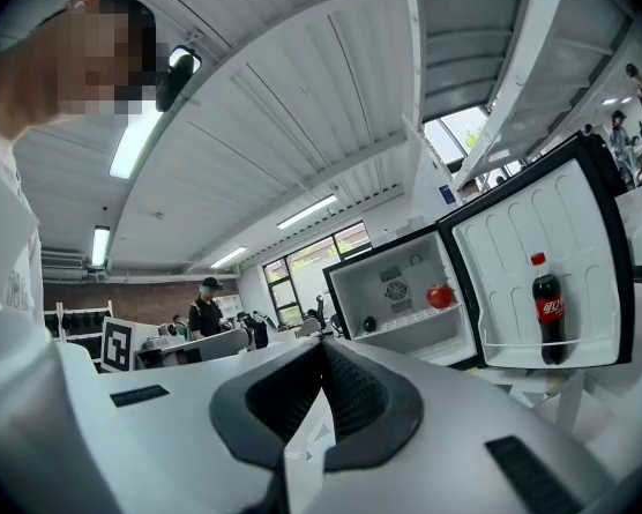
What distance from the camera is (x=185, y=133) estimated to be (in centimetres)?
119.5

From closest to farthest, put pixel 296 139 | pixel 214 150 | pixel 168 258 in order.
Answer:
pixel 214 150, pixel 296 139, pixel 168 258

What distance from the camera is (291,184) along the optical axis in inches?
104.01

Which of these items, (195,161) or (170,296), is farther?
(170,296)

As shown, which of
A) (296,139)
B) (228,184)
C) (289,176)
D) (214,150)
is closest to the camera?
(214,150)

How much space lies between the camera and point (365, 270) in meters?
0.74

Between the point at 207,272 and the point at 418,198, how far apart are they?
18.698ft

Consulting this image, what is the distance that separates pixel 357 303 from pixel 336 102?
1.96 meters

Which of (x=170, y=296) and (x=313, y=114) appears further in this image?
(x=170, y=296)

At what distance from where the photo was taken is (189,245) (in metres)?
3.21

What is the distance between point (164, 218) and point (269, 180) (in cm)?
179.7

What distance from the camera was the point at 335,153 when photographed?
88.24 inches

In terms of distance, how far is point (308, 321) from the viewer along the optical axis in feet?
10.15

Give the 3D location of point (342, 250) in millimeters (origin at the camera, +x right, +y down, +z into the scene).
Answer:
(523, -168, 4241)

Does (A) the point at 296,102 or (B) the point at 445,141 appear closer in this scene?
(A) the point at 296,102

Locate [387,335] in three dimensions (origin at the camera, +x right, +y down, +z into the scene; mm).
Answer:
(243, 290, 591)

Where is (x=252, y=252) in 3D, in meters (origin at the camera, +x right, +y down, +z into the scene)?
(-1.877, -0.120, 4.582)

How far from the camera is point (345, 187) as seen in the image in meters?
3.27

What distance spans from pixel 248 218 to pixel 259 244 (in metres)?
1.41

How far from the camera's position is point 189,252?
3.47 meters

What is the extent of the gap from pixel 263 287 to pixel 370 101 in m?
4.51

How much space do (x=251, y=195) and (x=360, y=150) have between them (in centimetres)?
181.9

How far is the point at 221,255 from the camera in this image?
392.5cm
